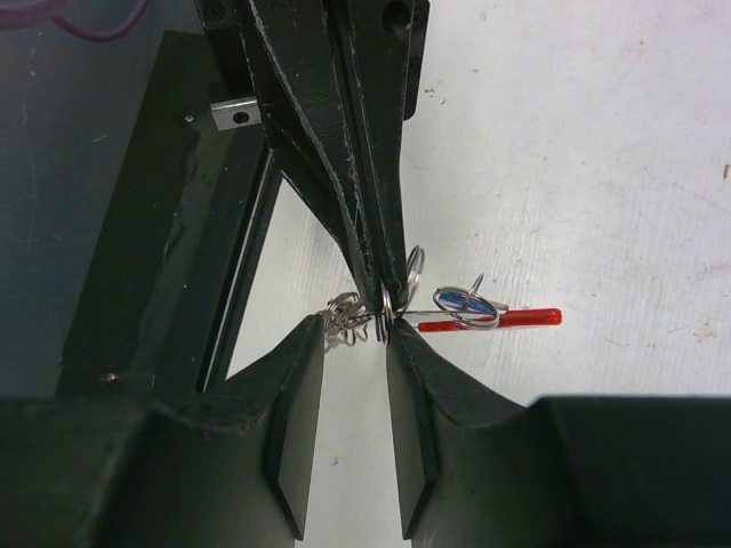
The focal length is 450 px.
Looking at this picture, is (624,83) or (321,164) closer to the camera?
(321,164)

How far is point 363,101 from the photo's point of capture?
121 millimetres

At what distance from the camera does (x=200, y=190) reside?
1.338 feet

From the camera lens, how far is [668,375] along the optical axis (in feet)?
1.07

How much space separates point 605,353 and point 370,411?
18.4 centimetres

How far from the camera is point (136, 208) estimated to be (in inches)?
16.29

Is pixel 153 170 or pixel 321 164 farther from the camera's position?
pixel 153 170

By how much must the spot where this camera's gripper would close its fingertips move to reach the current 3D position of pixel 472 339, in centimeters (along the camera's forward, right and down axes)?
(20.2, 8.8, 3.4)

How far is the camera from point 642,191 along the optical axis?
34.8 cm

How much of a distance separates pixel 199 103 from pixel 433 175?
0.757 feet

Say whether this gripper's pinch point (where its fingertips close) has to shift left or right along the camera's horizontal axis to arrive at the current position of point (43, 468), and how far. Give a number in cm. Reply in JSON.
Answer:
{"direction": "left", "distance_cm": 1.9}

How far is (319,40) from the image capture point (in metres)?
0.11

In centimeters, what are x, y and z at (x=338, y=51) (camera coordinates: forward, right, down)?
(11.8, -0.6, -5.8)

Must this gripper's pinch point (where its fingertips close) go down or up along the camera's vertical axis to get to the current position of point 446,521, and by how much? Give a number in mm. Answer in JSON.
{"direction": "down", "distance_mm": 18}

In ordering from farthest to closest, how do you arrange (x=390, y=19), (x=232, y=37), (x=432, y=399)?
1. (x=232, y=37)
2. (x=390, y=19)
3. (x=432, y=399)

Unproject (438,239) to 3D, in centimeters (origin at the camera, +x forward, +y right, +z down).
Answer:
(36.8, 6.1, -2.7)

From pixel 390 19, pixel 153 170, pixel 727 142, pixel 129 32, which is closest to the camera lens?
pixel 390 19

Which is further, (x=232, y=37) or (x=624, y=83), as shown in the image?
(x=624, y=83)

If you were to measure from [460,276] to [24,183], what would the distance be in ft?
1.41

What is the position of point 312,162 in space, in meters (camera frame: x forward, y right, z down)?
(0.161, -0.018, -0.039)

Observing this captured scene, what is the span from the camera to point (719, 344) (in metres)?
0.32

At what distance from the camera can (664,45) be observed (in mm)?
362

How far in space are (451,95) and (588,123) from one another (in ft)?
0.37

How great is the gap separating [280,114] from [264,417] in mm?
115

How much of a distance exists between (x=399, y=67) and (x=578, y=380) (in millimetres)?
295

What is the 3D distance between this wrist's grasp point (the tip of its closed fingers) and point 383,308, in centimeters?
1.5

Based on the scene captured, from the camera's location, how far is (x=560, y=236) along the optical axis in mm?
352
